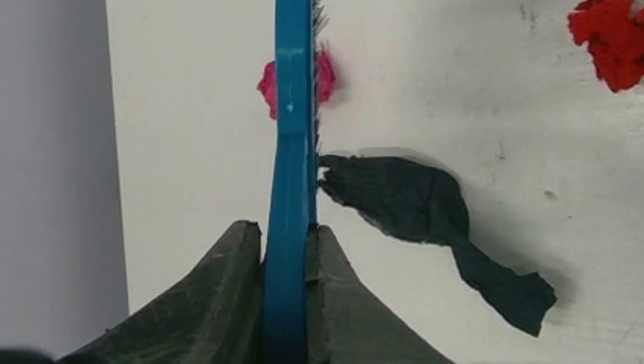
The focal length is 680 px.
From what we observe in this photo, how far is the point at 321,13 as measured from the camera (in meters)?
0.353

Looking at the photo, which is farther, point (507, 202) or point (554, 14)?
point (507, 202)

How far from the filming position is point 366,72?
0.341 m

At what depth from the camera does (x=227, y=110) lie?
15.98 inches

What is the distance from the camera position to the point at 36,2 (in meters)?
0.476

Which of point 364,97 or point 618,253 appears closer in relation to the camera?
point 618,253

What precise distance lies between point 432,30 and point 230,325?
9.90 inches

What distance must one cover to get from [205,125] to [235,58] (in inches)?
1.93

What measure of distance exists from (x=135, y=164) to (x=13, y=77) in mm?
105

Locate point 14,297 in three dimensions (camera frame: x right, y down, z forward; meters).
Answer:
(-0.215, 0.081, 0.470)

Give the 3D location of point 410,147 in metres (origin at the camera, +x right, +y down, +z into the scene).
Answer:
(0.042, -0.017, 0.328)

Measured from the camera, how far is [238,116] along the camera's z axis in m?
0.401

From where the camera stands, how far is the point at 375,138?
1.118ft

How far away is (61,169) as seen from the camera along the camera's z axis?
494mm

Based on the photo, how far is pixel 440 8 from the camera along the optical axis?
1.019 feet

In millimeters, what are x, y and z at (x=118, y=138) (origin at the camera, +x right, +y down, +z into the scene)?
(-146, -31, 479)

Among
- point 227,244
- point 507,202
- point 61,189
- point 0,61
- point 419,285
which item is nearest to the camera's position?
point 227,244

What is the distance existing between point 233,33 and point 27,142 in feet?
0.605

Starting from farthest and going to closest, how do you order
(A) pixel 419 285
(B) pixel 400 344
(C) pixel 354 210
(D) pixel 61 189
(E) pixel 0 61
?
(D) pixel 61 189 → (E) pixel 0 61 → (C) pixel 354 210 → (A) pixel 419 285 → (B) pixel 400 344

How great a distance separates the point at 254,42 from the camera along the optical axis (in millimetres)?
385

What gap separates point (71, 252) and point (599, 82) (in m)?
0.388

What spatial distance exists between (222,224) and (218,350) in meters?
0.345

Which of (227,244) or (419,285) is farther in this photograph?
(419,285)
